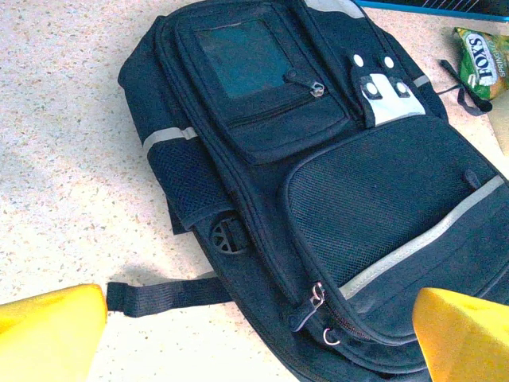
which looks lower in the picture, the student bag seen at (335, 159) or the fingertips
In the picture, the fingertips appear lower than the student bag seen at (335, 159).
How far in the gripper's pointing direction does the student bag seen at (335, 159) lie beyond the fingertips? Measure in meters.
The gripper's remaining advance to be level with the student bag seen at (335, 159) is 0.180 m.
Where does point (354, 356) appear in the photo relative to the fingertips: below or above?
In the photo, point (354, 356) is below the fingertips.
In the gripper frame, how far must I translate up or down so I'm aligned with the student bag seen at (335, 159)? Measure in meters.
The up/down move of the end effector in its own frame that lines it up with the student bag seen at (335, 159) is 0.023 m down.
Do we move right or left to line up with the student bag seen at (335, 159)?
Relative to the gripper, the student bag seen at (335, 159) is on the right.
